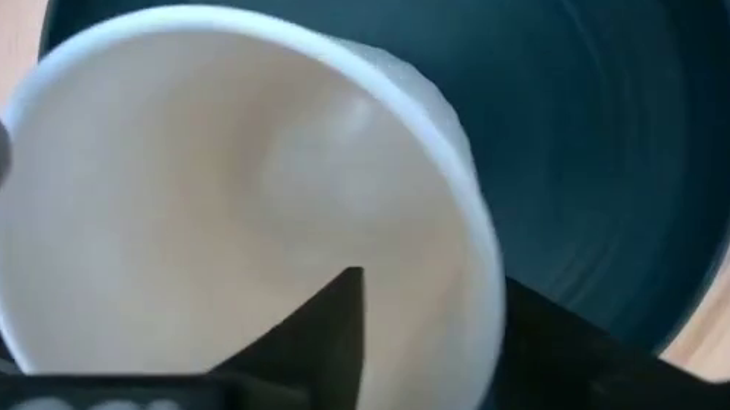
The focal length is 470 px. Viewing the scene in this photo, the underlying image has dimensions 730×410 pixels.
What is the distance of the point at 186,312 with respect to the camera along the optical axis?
127 mm

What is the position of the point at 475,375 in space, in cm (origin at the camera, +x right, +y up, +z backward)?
(1.9, -2.9, -7.9)

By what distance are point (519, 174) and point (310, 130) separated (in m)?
0.069

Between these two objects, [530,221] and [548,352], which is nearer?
[548,352]

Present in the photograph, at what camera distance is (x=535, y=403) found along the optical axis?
0.240ft

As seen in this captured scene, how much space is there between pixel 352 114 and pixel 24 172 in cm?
9.0

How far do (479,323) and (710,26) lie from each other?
98 millimetres

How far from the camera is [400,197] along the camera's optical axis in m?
0.158

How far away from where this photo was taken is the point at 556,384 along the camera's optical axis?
0.066 metres

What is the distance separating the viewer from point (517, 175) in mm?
150

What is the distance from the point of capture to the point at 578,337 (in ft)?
0.227

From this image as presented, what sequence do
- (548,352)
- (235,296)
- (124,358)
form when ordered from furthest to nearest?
(235,296) → (124,358) → (548,352)

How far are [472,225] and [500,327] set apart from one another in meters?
0.019

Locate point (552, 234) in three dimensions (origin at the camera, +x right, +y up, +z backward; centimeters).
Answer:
(6.1, -1.0, -15.2)

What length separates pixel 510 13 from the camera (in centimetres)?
13.6

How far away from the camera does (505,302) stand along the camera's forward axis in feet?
0.276

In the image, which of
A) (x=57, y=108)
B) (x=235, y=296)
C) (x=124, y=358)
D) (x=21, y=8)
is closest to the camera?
(x=57, y=108)

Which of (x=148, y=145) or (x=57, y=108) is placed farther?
(x=148, y=145)

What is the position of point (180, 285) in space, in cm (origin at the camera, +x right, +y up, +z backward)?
(-5.0, -2.2, -12.9)

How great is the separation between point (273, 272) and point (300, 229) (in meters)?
0.017

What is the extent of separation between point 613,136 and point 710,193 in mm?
29

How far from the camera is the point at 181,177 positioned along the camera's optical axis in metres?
0.132

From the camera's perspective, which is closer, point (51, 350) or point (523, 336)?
point (523, 336)
